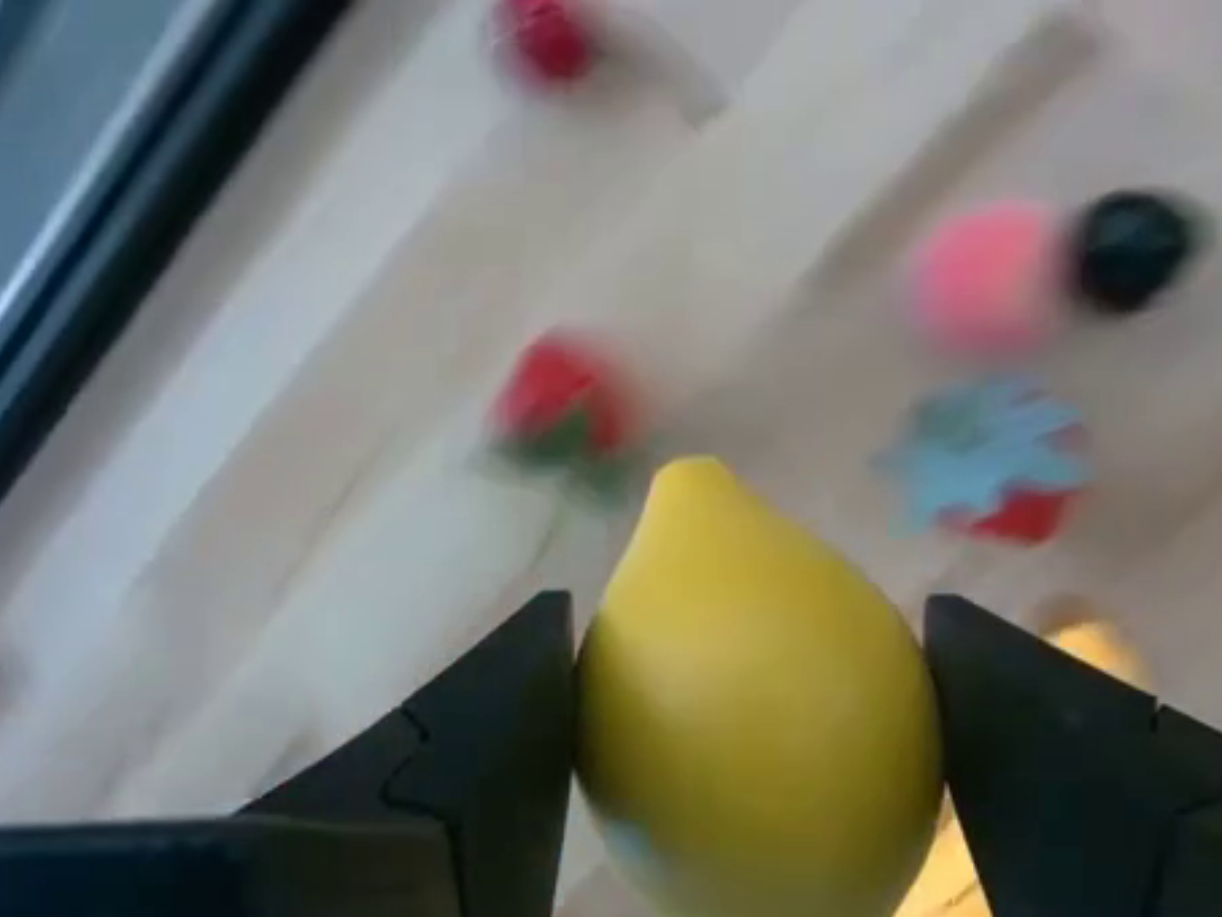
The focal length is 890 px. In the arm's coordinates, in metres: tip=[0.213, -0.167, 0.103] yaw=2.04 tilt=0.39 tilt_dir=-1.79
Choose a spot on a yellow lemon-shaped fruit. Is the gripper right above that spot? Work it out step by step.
Yellow lemon-shaped fruit: at (756, 686)
Where the gripper would land: (777, 635)
Error right in the image ~ 0.002 m
Error up in the image ~ 0.000 m
Image right, in the arm's axes = (cos(yaw), sin(yaw)) = (cos(2.04), sin(2.04)) = (-0.452, 0.892)
Image up, in the arm's axes = (-sin(yaw), cos(yaw)) = (-0.892, -0.452)
Move = error right * image right + error up * image up = 0.002 * (-0.452, 0.892) + 0.000 * (-0.892, -0.452) = (-0.001, 0.002) m
New position = tip + move = (0.213, -0.167) + (-0.001, 0.002) = (0.212, -0.165) m
Length of the move = sqrt((-0.001)**2 + 0.002**2) = 0.002 m
Lined up (within 0.02 m)? 0.002 < 0.02, so yes
